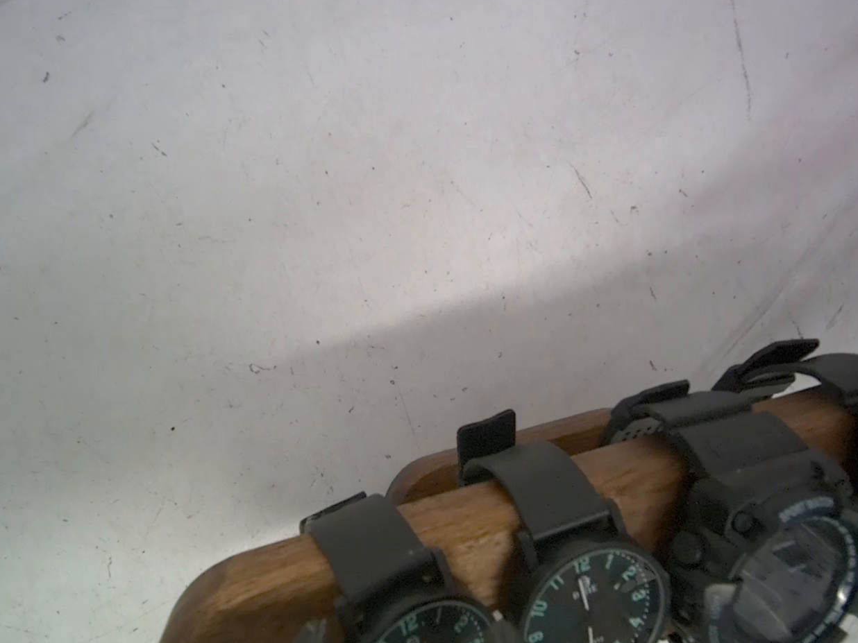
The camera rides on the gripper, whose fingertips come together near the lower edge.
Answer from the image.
- In this image, how far are the gripper's fingertips from the twin watch at 591,623? [cm]
- 4.4 cm
- sideways + vertical offset from gripper axis to the stand at 259,594
[cm]
- 2.8 cm to the left / 0.7 cm up
- Along the viewing direction, how far away is the stand at 259,594? [cm]
- 9.6 cm
